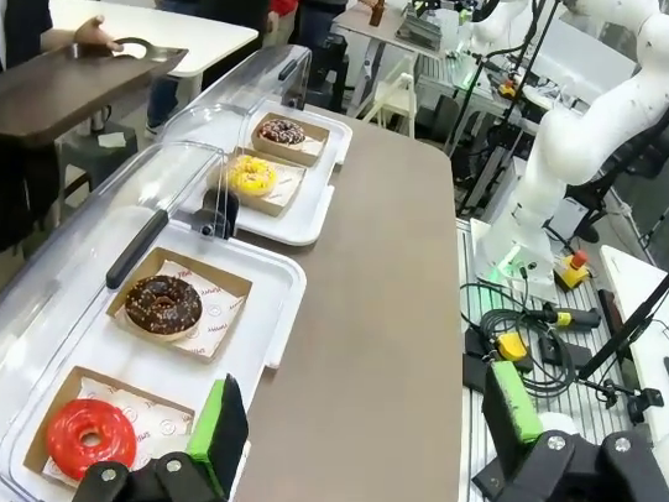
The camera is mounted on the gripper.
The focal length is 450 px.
how far past point column 205, row 383 is point column 453, row 25, depth-wise
I need it in meters. That's about 2.156 m.
how far the red donut at column 92, row 433 from point column 318, row 152
I need it in meters. ~0.690 m
How far off is the red donut at column 92, row 433 from whoever took this picture? I need it in meters. The depth is 0.374 m.
whats closer to the camera point column 318, row 152 or point column 432, row 265 That's point column 432, row 265.
what's the real distance point column 583, row 171 to point column 432, row 265
I need it in meters. Around 0.377 m.
How far away from the viewer does point column 583, row 171 sit? I need it in meters. It's roughly 0.788 m from the lens.
